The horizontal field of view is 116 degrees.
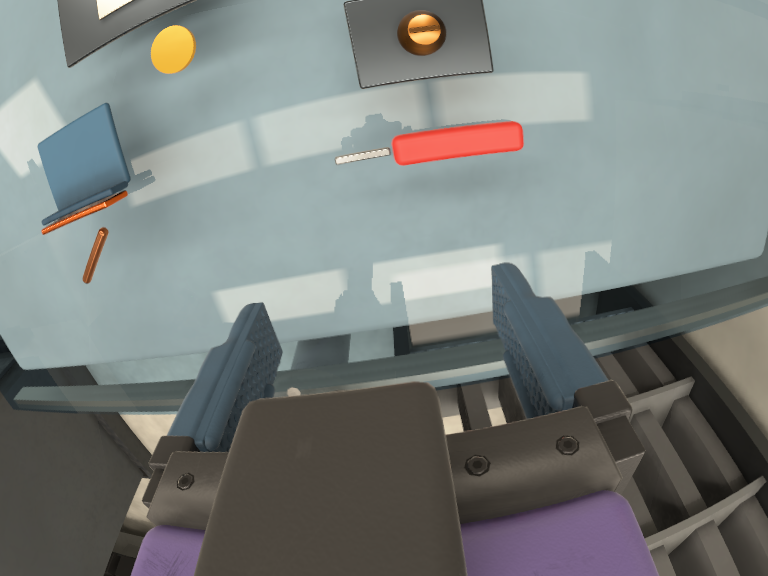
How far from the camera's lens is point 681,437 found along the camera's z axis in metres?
0.825

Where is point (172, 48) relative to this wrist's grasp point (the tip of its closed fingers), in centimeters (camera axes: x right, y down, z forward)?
(-21.1, -25.1, 12.8)

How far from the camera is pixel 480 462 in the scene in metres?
0.062

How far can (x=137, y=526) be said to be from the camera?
2.791 metres

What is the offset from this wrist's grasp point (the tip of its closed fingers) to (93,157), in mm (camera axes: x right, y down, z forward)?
(-335, -161, 171)

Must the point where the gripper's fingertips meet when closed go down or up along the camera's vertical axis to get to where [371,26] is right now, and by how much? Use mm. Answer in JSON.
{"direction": "up", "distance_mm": 249}

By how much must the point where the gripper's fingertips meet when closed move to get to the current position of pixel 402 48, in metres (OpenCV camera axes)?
(0.019, -0.230, 0.142)

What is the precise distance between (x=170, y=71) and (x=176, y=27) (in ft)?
0.155

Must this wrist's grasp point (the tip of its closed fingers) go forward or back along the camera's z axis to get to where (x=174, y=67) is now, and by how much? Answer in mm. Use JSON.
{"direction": "forward", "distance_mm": 138}

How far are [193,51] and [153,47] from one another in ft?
0.162

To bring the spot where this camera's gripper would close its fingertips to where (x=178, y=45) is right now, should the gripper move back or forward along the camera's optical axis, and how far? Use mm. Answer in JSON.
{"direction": "forward", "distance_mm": 127}

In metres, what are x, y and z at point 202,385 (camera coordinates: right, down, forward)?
(-0.059, 0.032, 0.110)

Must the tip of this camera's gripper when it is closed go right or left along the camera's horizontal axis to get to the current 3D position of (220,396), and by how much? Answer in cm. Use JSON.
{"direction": "left", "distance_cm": 4.9}

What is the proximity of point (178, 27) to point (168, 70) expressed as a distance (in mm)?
47

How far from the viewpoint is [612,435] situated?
0.070 meters

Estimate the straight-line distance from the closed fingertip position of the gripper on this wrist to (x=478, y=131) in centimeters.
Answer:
24.8

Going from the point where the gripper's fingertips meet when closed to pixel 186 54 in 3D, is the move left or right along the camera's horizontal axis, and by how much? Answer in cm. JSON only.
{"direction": "left", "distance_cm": 19.5}

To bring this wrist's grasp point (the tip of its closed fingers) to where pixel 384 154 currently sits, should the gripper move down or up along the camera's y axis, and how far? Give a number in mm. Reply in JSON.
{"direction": "up", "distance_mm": 139}

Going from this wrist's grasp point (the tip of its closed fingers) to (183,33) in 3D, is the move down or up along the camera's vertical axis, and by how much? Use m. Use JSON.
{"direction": "up", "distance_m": 0.263}

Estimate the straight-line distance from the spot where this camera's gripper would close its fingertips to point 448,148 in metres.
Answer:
0.234
